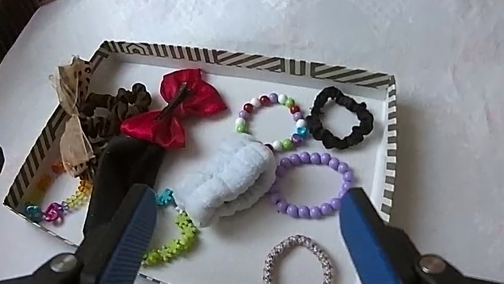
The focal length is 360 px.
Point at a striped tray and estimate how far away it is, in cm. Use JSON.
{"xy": [220, 271], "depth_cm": 25.6}
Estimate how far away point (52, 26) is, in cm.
48.0
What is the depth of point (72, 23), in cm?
46.6
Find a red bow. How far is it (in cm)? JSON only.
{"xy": [188, 95], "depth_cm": 35.5}
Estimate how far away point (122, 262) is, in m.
0.086
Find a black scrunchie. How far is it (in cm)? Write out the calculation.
Location: (329, 92)
Endpoints: (311, 107), (365, 136)
Apparent size = sqrt((365 - 311)^2 + (136 - 107)^2) = 61 px
Real size: about 5.7 cm
Distance from the camera = focal length * real size / apparent size = 360 * 5.7 / 61 = 33.6 cm
